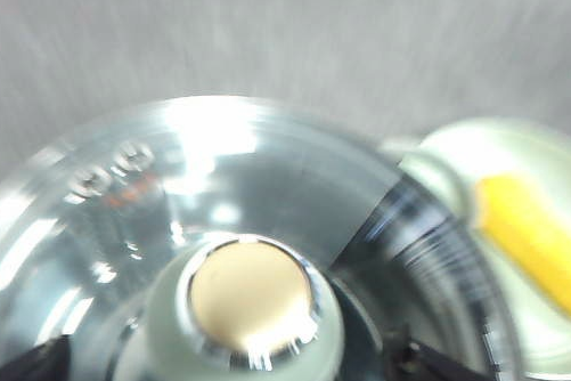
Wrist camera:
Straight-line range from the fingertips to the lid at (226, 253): 0.044 m.
